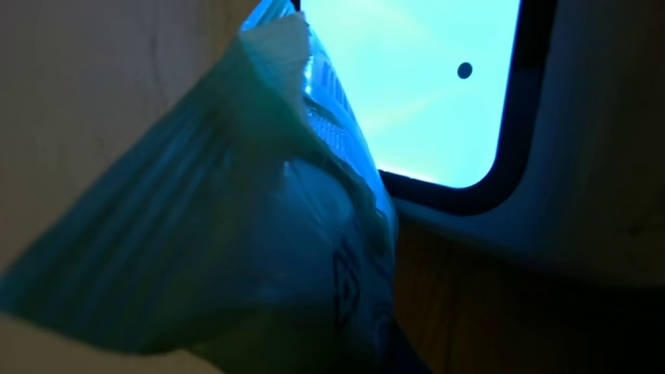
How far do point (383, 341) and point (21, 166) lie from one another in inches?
7.07

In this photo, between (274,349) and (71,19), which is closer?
(274,349)

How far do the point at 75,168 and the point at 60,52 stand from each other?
5.2cm

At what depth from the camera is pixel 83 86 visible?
15.0 cm

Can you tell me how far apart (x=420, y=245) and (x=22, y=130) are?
0.210 metres

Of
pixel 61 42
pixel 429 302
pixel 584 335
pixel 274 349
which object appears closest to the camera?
pixel 274 349

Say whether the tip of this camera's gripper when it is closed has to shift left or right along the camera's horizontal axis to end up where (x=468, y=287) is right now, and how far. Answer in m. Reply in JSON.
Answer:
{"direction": "right", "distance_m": 0.070}

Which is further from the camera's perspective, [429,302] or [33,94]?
[429,302]

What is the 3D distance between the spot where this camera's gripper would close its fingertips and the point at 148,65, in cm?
13.9

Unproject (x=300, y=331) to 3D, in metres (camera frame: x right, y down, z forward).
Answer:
(-0.007, 0.027, 0.064)

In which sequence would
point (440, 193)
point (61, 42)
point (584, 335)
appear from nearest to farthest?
point (440, 193) < point (584, 335) < point (61, 42)

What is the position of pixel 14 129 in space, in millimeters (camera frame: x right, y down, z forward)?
(-140, -25, 146)

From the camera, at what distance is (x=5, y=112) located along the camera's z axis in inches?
5.62

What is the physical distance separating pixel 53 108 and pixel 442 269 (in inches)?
8.20

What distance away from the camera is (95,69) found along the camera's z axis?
14.9 cm

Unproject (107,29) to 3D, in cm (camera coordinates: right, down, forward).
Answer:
(-9.9, -6.9, 14.5)

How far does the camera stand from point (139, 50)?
15.2 cm

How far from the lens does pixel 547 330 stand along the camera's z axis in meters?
0.134

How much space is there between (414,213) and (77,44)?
0.517 feet

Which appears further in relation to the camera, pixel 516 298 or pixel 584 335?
pixel 516 298

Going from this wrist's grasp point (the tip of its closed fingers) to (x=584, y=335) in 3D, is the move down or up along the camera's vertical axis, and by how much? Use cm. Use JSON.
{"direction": "down", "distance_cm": 2.0}

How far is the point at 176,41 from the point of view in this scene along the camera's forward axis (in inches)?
6.13

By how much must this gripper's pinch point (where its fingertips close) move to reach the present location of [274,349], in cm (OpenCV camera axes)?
(-1.0, -0.5, -3.5)

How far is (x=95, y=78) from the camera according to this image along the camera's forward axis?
15.0 centimetres

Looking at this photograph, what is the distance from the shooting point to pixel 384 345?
63 millimetres

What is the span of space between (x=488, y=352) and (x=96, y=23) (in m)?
0.234

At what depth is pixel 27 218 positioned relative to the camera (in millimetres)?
160
